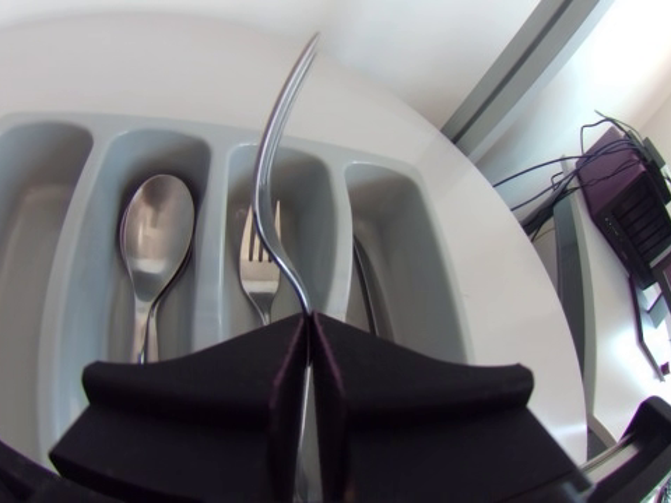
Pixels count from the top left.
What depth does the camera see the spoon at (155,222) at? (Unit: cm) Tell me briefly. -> The distance from the camera to the spoon at (155,222) is 14.7cm.
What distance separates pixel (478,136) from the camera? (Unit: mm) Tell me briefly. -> Pixel (478,136) appears at a camera distance of 382mm.
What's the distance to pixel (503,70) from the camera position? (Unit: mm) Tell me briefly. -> In camera coordinates, pixel (503,70) has a depth of 317mm.
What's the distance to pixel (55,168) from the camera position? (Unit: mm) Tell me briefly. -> From the viewpoint of this photo, pixel (55,168) is 128mm away.
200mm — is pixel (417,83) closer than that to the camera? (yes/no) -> no
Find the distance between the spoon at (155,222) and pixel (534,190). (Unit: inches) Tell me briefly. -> The estimated distance from pixel (534,190) to the spoon at (155,222) is 39.4in.
